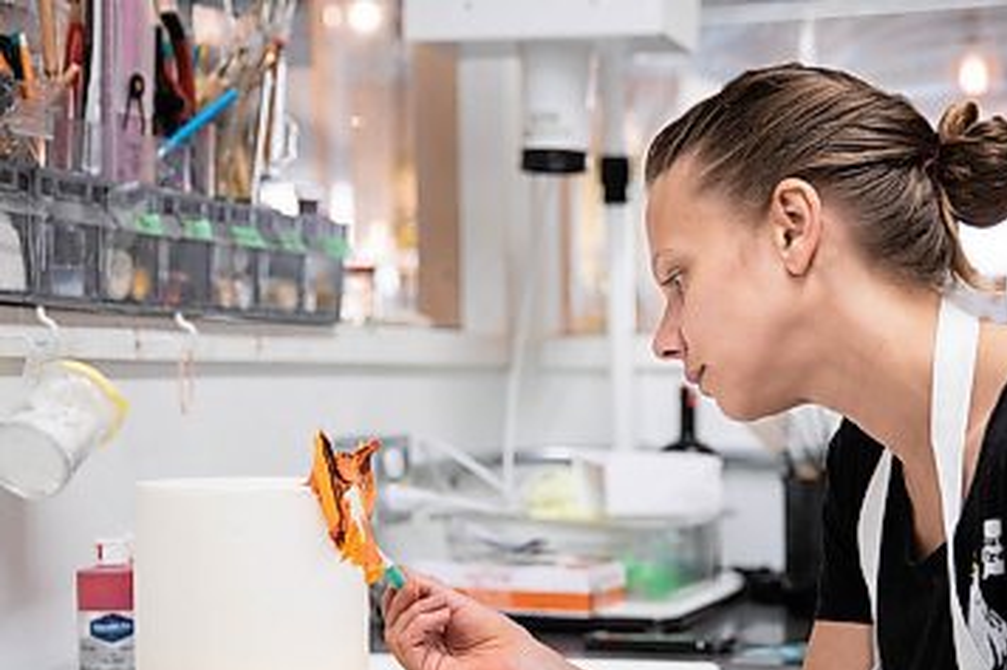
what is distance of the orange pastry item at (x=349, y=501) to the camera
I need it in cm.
Maybe 209.1 cm.
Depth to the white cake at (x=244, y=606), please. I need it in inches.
Around 80.4 in.
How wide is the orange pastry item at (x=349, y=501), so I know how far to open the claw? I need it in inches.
Around 1.7 in, I'd say.
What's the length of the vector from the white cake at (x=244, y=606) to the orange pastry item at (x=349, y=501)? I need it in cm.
Approximately 11.7 cm.
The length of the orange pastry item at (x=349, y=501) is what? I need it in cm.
That's around 12.0 cm.
